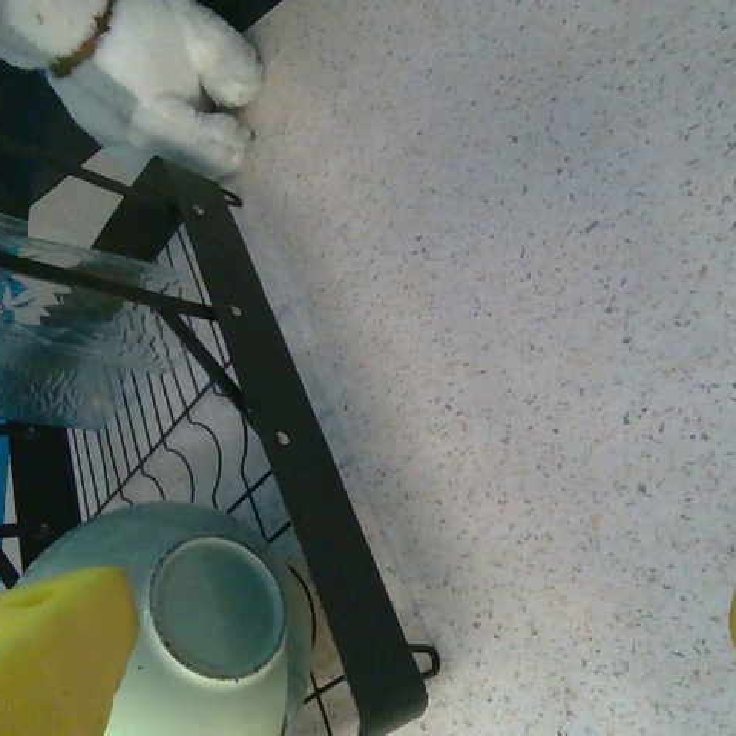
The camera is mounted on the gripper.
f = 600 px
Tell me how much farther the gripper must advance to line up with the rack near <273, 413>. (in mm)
224
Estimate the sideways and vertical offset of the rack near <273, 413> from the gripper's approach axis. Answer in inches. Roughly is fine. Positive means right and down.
(-3, 4)
